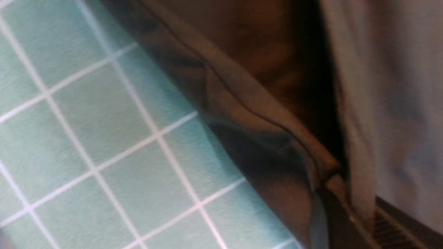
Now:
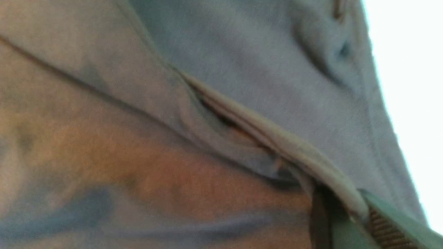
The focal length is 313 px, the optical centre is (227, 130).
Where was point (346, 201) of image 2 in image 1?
on the gripper
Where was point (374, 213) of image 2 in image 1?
on the gripper
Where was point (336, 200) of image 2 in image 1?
on the gripper
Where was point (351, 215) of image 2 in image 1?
on the gripper
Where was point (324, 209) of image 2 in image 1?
on the gripper
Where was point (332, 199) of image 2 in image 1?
on the gripper
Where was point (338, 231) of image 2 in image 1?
on the gripper
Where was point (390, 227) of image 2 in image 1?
on the gripper
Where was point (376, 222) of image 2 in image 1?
on the gripper
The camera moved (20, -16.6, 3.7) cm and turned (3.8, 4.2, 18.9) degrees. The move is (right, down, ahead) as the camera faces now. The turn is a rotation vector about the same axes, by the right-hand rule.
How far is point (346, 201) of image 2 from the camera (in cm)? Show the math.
Same point in image 1: it moves with the camera, so can't triangulate
Depth ~ 9.8 cm
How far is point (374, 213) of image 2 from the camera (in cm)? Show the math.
Same point in image 1: it moves with the camera, so can't triangulate
Depth ~ 9.1 cm
